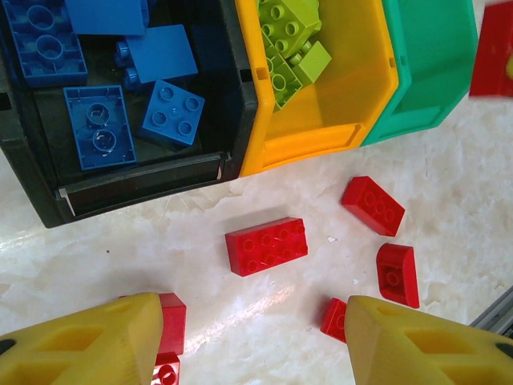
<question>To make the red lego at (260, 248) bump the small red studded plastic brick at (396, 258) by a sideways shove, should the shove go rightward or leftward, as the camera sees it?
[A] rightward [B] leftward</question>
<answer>[A]</answer>
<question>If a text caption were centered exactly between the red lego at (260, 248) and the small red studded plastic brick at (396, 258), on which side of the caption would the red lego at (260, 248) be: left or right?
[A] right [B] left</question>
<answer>[B]</answer>
